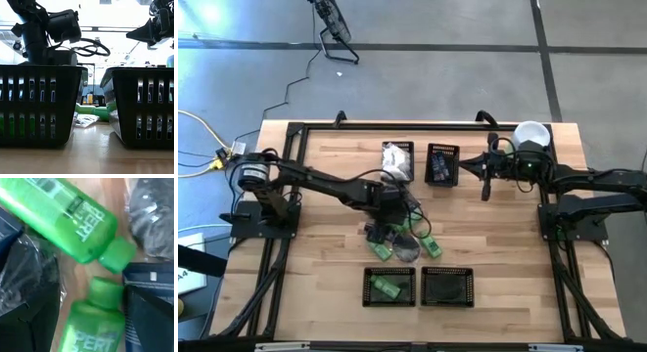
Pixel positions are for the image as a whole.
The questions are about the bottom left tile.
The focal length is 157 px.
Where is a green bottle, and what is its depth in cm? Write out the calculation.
Pixel: (92, 322)
Opposite edges: (70, 311), (124, 328)
Size in pixels = √((124 - 70)² + (328 - 311)²) = 57 px
Actual size ≈ 3.6 cm
Depth = focal length × actual size / size in pixels = 157 × 3.6 / 57 = 9.9 cm
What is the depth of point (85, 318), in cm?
9.4
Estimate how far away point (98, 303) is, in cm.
9.6
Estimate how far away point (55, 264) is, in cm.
11.5
